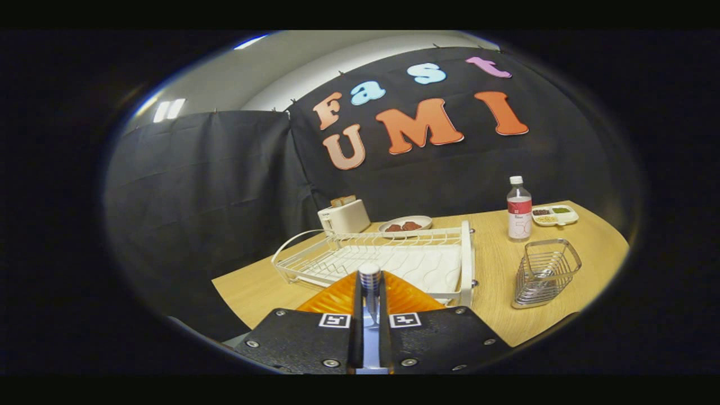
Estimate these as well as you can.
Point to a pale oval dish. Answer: (405, 224)
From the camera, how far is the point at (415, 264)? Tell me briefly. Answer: 38.3 centimetres.
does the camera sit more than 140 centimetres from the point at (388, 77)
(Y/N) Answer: N
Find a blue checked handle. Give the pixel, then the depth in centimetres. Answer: I don't see the blue checked handle anywhere in the frame.
